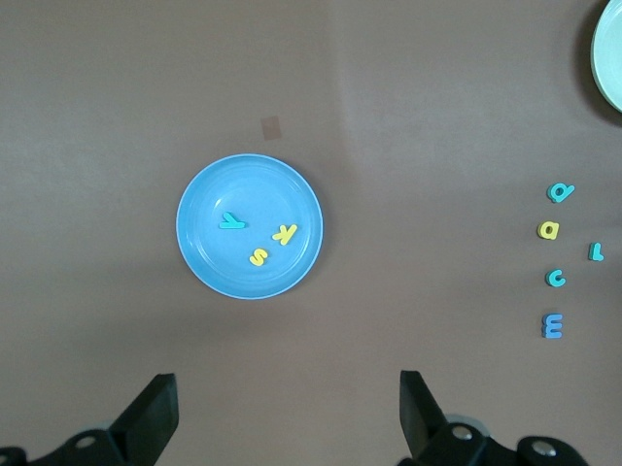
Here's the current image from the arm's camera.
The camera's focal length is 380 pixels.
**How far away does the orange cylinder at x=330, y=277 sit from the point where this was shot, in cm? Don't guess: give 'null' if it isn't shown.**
null

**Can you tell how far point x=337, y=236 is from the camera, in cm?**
53.5

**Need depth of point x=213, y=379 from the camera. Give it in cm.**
56.1

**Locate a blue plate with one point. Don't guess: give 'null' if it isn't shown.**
x=209, y=254

